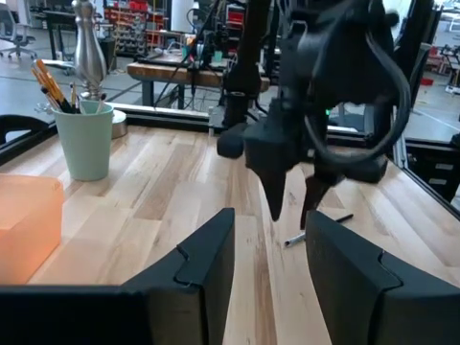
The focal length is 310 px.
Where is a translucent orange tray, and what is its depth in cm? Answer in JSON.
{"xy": [10, 202], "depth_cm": 34.3}
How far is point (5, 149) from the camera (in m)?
0.513
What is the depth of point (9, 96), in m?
3.655
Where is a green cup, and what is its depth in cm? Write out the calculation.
Pixel: (84, 128)
Edges: (63, 147), (110, 135)
Apparent span = √((110 - 63)² + (147 - 135)²) = 49 px
Real span ≈ 6.7 cm
Depth = focal length × real span / apparent span = 310 × 6.7 / 49 = 42.4 cm
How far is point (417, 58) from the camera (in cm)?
69.6
